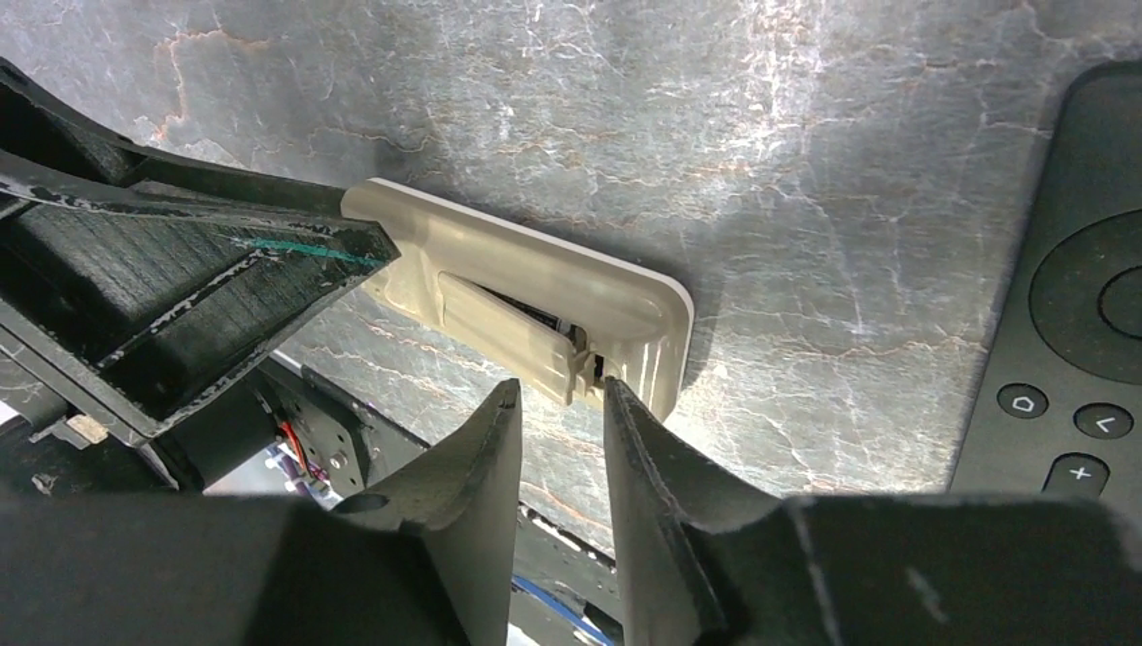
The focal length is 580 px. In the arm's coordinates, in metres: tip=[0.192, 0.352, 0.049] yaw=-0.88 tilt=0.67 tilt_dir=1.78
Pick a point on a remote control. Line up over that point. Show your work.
Remote control: pixel (1052, 440)
Where the gripper would land: (600, 356)
Offset right in the picture ≈ 0.098 m
Offset up in the picture ≈ 0.015 m, after correcting for the viewing angle (in raw pixels, the point is below the landing spot)
Picture right, in the arm's axes = (cos(yaw), sin(yaw)) = (cos(-0.88), sin(-0.88)) = (0.637, -0.771)
Picture up, in the arm's axes = (-sin(yaw), cos(yaw)) = (0.771, 0.637)
Move = offset right × picture right + offset up × picture up = 0.098 × (0.637, -0.771) + 0.015 × (0.771, 0.637) = (0.074, -0.066) m
Goal = tip + move = (0.192, 0.352) + (0.074, -0.066) = (0.266, 0.286) m
Distance to move = √(0.074² + (-0.066)²) = 0.099 m
Already lined up (within 0.02 m)? 0.099 ≥ 0.02, so no
